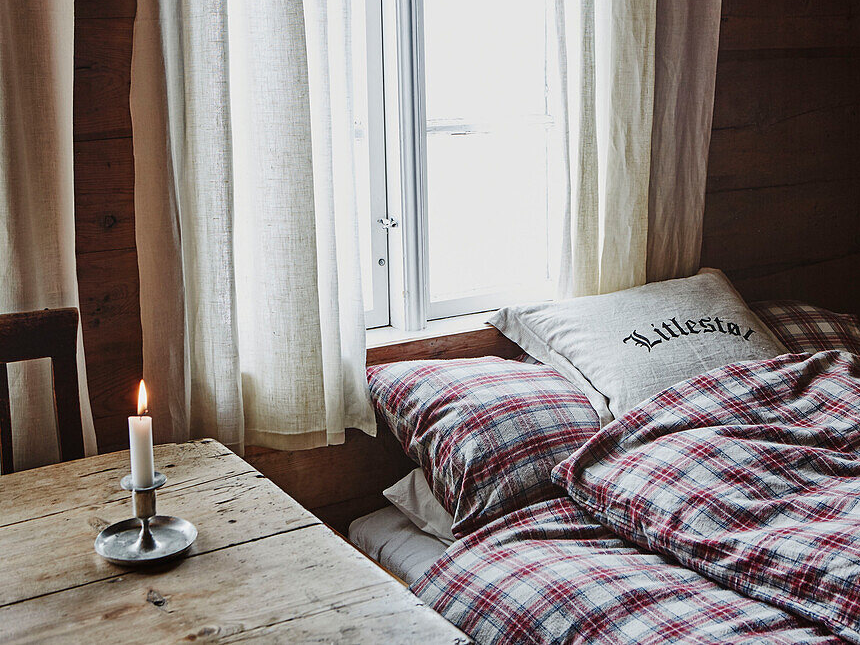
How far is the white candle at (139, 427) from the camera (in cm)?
112.0
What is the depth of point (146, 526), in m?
1.193
